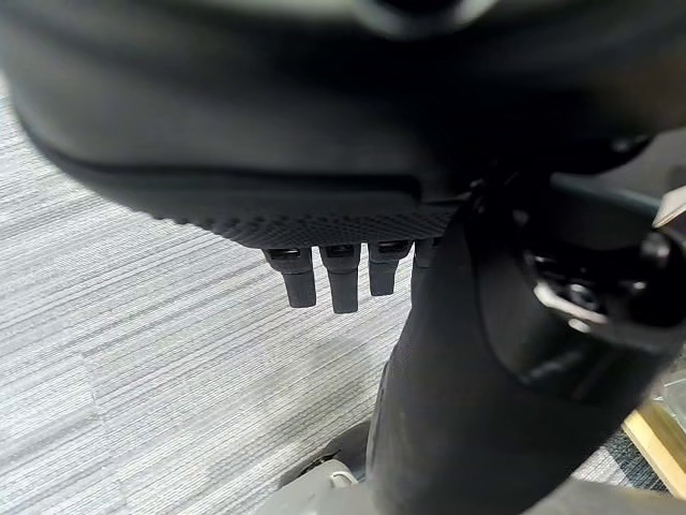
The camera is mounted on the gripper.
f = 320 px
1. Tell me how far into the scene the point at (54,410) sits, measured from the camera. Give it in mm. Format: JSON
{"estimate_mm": 454}
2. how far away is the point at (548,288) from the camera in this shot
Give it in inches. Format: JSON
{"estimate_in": 2.0}
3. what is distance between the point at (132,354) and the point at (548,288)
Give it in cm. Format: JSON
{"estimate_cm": 58.4}
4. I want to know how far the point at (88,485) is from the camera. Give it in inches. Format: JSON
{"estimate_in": 17.3}
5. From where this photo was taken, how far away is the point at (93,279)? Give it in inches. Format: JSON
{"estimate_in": 19.9}
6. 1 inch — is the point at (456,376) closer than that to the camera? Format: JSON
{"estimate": false}
